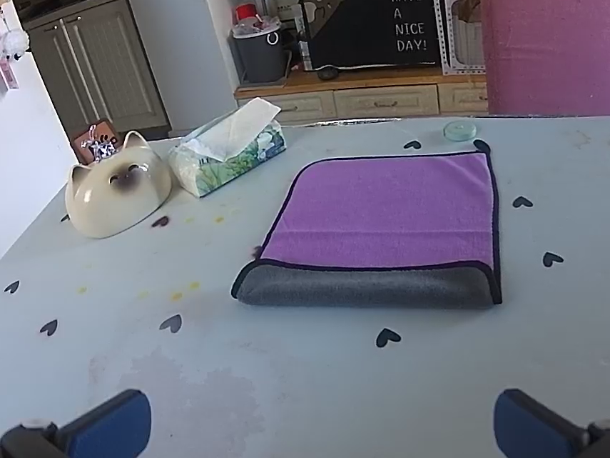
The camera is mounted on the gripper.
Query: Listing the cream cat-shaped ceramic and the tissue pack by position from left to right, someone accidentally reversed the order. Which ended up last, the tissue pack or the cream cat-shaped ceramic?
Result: the cream cat-shaped ceramic
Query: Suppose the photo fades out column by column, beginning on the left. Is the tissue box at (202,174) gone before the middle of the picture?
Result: yes
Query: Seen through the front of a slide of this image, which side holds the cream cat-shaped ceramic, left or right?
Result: left
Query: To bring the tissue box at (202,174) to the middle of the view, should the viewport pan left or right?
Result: left
